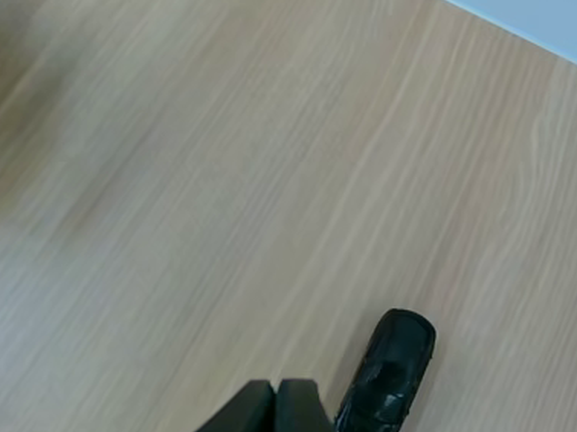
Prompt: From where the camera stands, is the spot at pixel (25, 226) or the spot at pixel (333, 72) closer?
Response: I'd say the spot at pixel (25, 226).

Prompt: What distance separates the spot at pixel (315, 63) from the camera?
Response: Maybe 33.4 cm.

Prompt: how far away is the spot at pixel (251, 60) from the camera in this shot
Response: Looks like 33.1 cm.

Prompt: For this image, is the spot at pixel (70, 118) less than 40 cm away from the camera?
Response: Yep.

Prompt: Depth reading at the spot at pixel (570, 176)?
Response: 31.9 cm from the camera.

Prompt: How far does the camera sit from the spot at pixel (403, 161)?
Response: It's 31.5 cm away.

